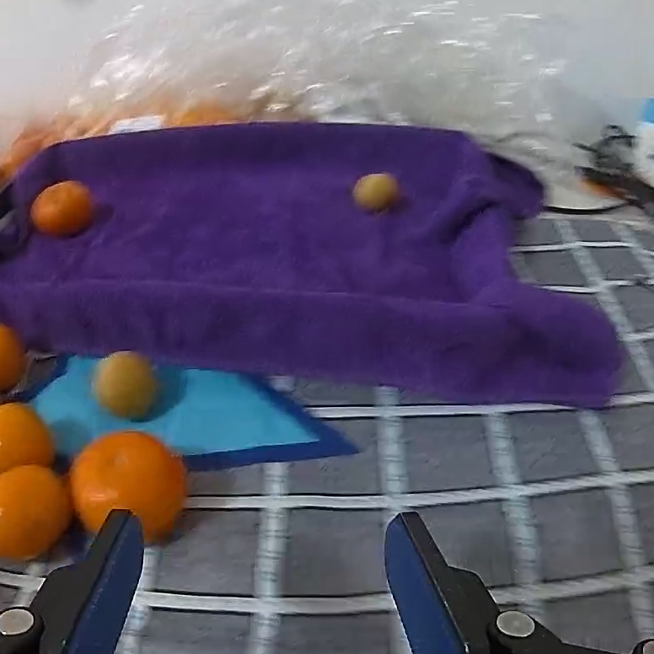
<question>If the tan round fruit at pixel column 123, row 380 were nudged slightly leftward in the image, would it get farther sideways from the yellow-green fruit at pixel column 376, row 190?</question>
<answer>yes</answer>
<question>Which way should the tan round fruit at pixel column 123, row 380 slide to get closer to the centre of the photo, left or right?</question>
<answer>right</answer>
<question>Would you be wrong to say the purple towel at pixel column 226, row 250 is in neither the centre nor the left of the picture?</question>
<answer>yes</answer>
